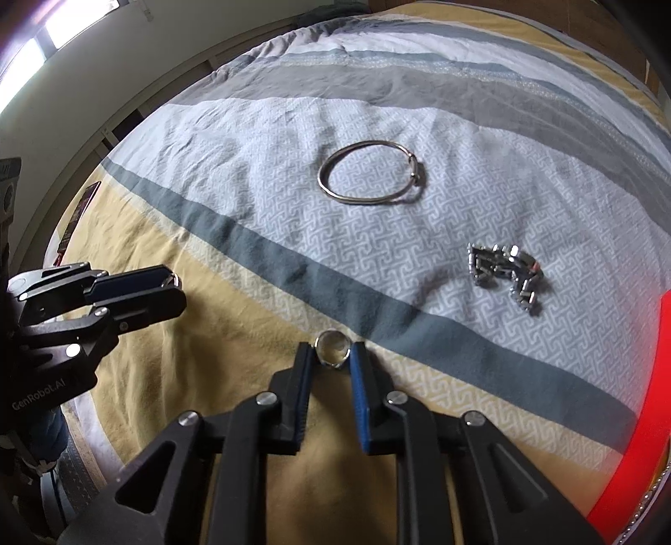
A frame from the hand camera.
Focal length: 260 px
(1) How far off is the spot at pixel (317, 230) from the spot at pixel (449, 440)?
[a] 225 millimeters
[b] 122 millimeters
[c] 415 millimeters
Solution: [b] 122 millimeters
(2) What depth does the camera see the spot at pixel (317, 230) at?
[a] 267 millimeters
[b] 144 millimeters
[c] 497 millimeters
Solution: [b] 144 millimeters
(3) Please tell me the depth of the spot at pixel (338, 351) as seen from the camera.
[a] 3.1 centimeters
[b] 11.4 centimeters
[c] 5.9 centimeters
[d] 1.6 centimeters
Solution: [b] 11.4 centimeters
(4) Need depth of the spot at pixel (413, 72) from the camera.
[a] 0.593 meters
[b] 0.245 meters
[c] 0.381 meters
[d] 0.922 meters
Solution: [b] 0.245 meters
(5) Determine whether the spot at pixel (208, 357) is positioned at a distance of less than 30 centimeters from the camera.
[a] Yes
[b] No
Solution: [a] Yes
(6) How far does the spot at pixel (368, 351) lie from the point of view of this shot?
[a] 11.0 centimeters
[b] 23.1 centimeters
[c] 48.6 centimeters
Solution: [a] 11.0 centimeters
